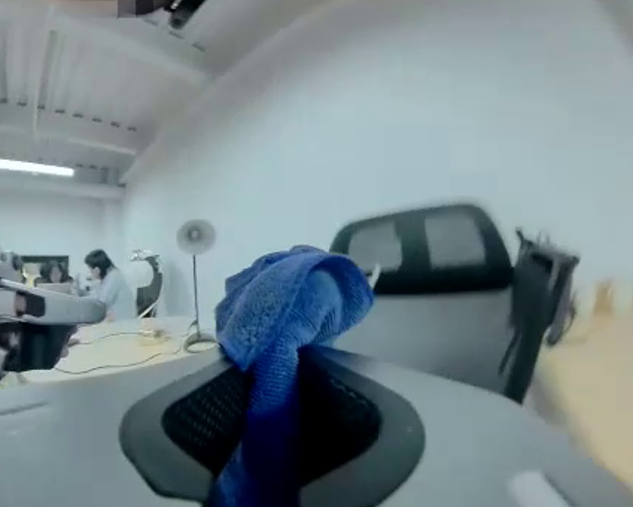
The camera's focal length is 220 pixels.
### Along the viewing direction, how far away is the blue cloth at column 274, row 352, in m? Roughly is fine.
That's 0.09 m.

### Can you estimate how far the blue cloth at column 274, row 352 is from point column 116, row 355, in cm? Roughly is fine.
Around 78 cm, point to point.

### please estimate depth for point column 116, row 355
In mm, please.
506 mm, roughly.

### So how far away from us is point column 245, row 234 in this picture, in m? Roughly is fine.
Roughly 1.35 m.

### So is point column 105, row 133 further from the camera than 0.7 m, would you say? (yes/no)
Yes.

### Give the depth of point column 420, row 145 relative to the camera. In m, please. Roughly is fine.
The depth is 0.89 m.

